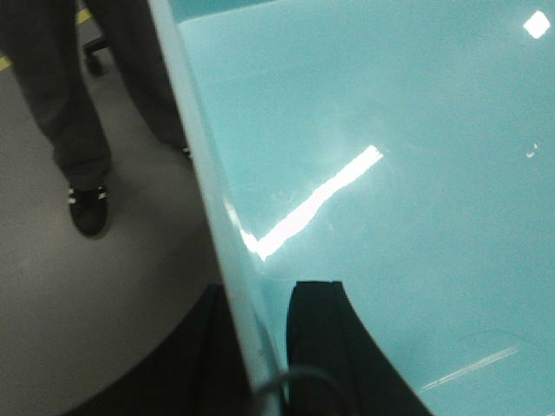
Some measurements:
Does this frame include the blue bin?
Yep.
From the camera's viewpoint, is the point at (105,251) closer in than the point at (266,336)?
Nope.
